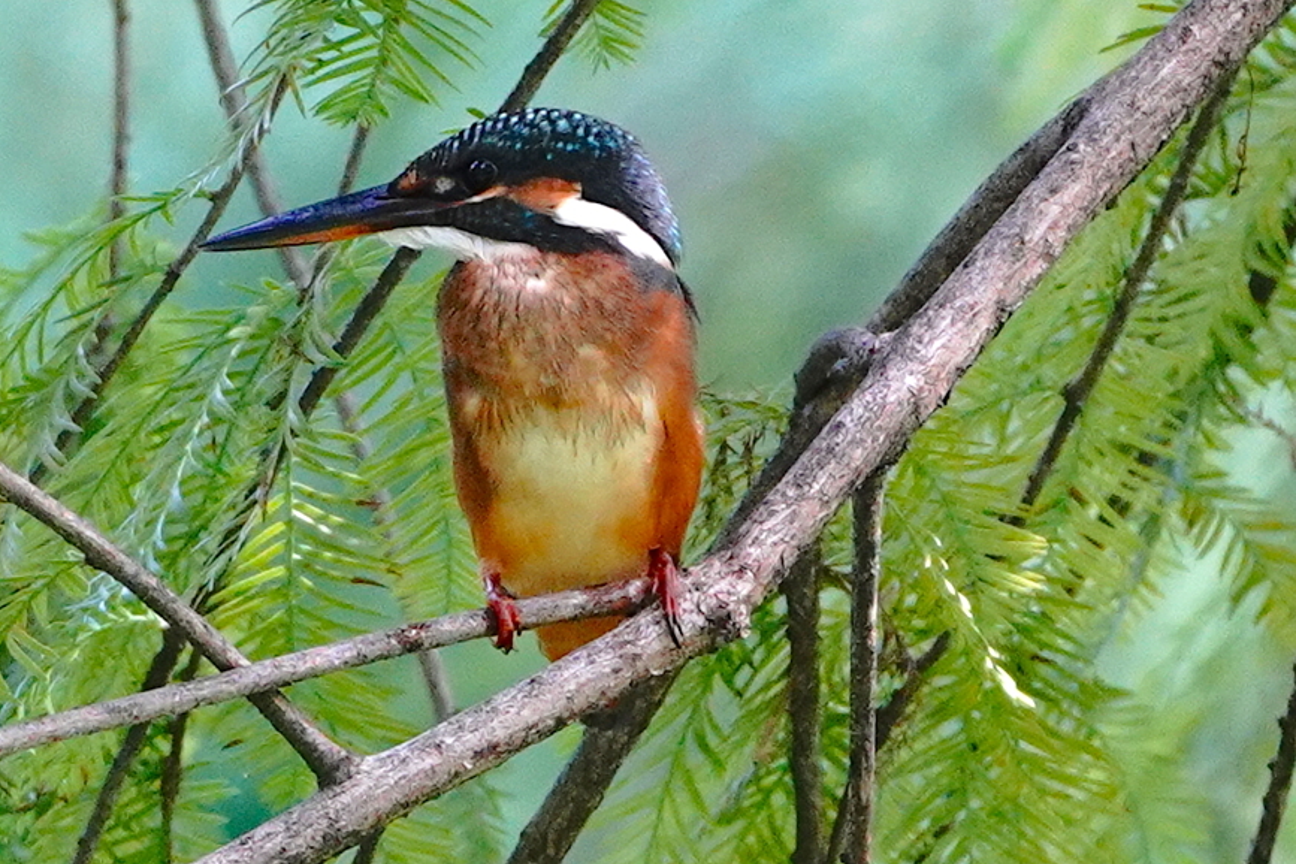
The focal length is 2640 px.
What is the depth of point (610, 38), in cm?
49.1
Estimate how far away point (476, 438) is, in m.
0.472
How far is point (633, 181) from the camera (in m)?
0.486
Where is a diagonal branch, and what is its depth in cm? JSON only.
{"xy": [1126, 292], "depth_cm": 46.6}
